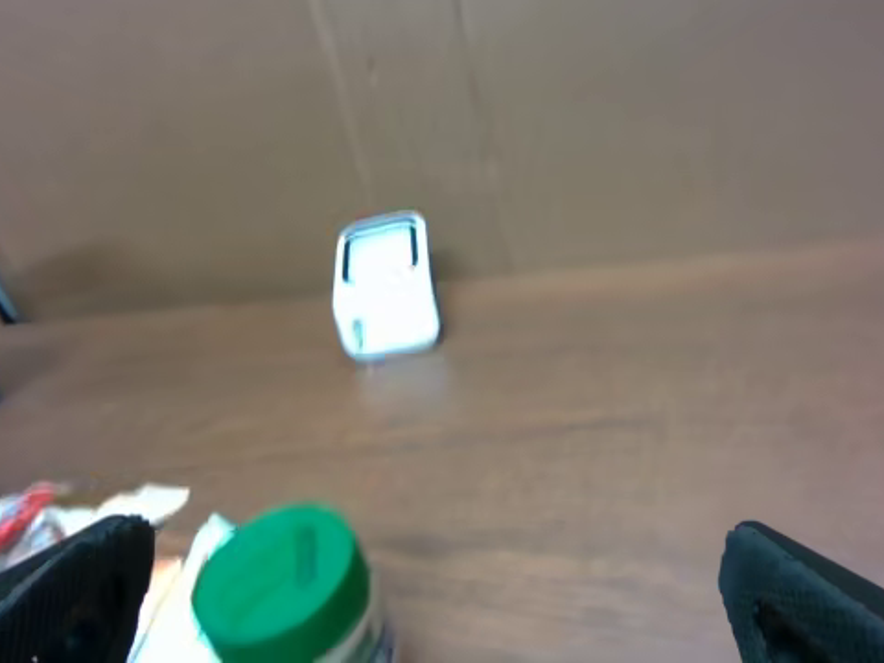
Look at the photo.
If I drew a straight line from the jar at (282,571) to the scanner at (383,284), how long would it be?

32.9cm

Depth comparison between the scanner and the jar: which is farther?

the scanner

Can you estimate how wide the scanner actually is?

9.3cm

